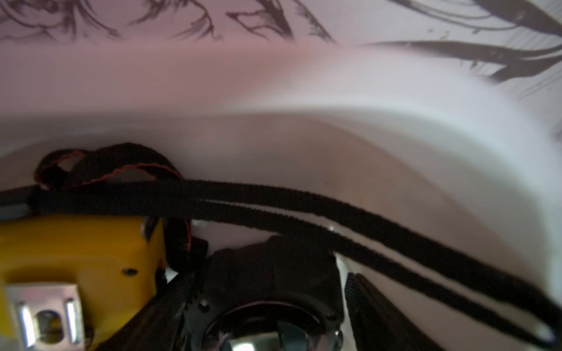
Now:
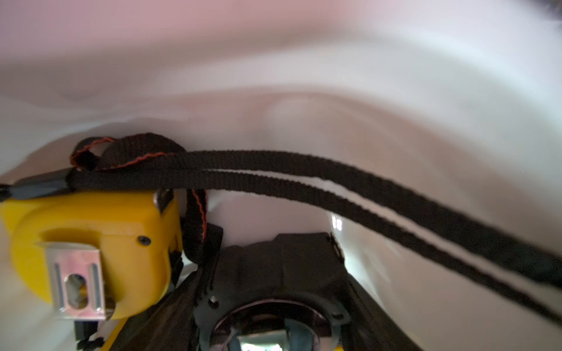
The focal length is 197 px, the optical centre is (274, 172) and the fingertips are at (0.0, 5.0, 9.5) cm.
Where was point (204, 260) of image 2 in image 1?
[193, 265]
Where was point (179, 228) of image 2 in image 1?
[163, 243]
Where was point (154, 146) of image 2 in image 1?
[134, 157]
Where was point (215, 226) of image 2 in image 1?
[200, 239]
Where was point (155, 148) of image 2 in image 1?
[135, 159]
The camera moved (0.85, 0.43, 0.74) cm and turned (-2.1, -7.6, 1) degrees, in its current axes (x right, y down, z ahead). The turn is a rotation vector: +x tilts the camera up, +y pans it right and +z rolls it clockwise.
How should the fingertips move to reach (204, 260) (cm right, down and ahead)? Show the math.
Same point in image 1: (193, 265)
Lens distortion: small
With the camera's turn undone = (193, 265) rotated by (2.1, 7.6, -1) degrees = (225, 254)
Shift in x = 225 − 204 = 21 px
Pixels from centre = 225 − 274 = -49 px
Depth = (focal length × move right − pixels from centre × move ahead) / shift = (197 × 0.85 − (-49) × 0.74) / 21 = (167.45 − (-36.26)) / 21 = 203.71 / 21 = 9.7 cm
Right of the camera ≈ -3.4 cm
Down from the camera ≈ 4.1 cm
Offset = (right, down, depth) − fingertips = (-3.4, 4.1, 9.7) − (0.0, 5.0, 9.5) = (-3.4, -0.9, 0.2) cm
Would closing now pinch that exact spot? maybe
